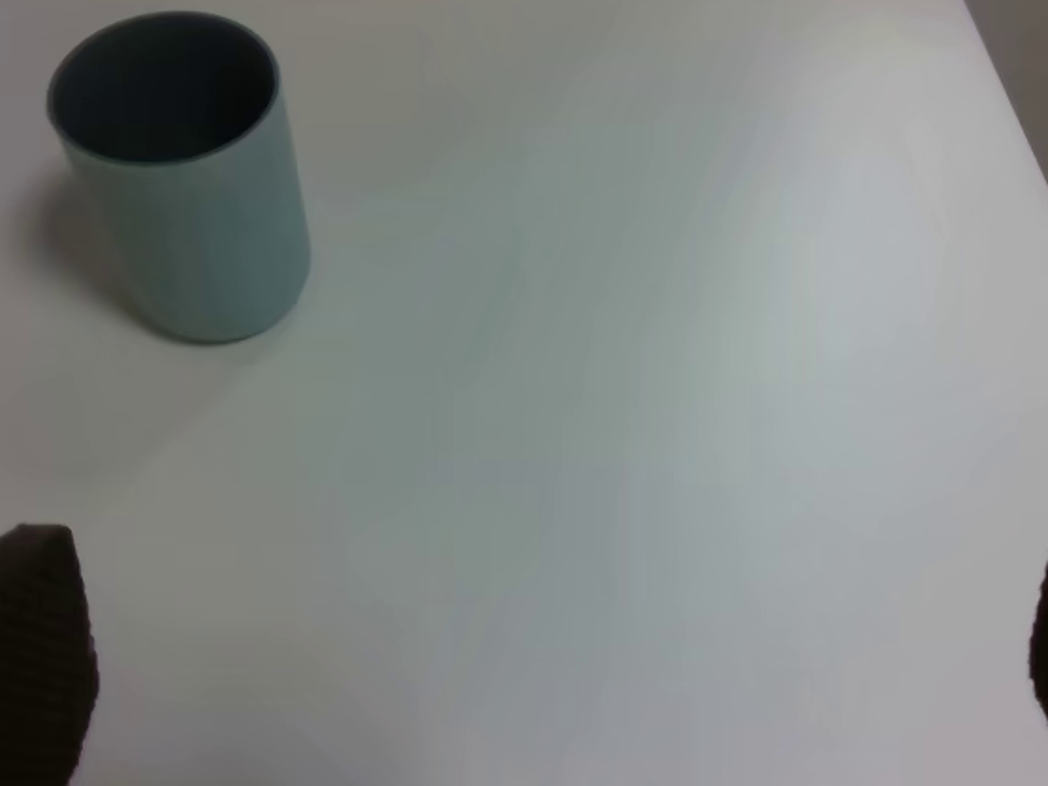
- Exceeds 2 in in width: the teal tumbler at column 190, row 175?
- Yes.
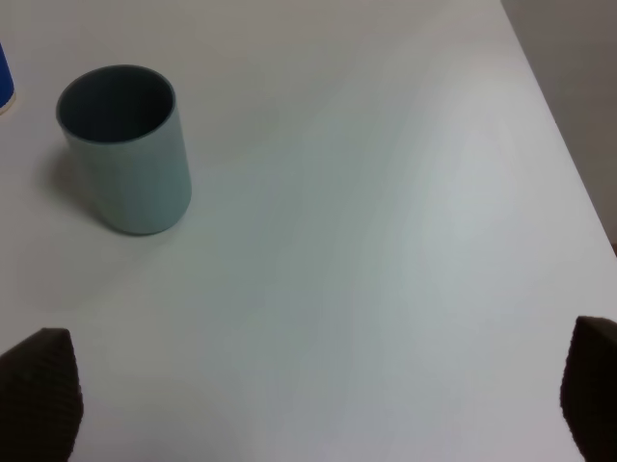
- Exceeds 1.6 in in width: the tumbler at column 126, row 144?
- Yes.
